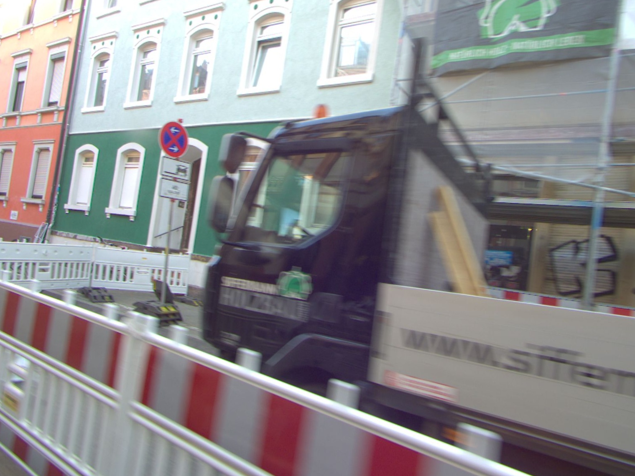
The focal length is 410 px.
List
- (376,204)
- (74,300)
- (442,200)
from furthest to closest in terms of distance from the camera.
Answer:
(74,300), (442,200), (376,204)

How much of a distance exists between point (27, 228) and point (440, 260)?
16.5 m

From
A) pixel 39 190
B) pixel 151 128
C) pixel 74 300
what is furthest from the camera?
pixel 39 190

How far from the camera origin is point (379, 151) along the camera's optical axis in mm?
2607

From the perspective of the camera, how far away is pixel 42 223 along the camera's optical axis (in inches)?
565

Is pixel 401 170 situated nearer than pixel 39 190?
Yes

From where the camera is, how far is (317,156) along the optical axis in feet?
10.3

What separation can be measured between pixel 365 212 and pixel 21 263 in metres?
8.31

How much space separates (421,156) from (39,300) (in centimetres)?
880

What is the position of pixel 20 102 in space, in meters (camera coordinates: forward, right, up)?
(17.43, -12.35, 5.44)

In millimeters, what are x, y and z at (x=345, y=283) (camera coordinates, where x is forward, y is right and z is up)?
(2676, 188, -284)

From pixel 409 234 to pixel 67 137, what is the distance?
15296 millimetres

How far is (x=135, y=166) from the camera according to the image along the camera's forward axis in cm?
1251

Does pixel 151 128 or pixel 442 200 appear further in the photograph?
pixel 151 128

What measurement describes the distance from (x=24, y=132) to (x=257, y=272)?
17.5 meters

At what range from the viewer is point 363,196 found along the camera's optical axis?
2.68 m

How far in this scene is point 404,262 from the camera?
2.34 metres

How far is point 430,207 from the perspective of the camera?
2.63 meters

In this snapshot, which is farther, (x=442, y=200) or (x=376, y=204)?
(x=442, y=200)

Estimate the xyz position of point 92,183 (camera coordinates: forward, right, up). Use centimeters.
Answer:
(1330, -719, 167)

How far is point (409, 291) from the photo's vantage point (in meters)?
2.17

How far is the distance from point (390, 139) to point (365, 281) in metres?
0.85

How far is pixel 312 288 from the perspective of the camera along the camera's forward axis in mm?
2737
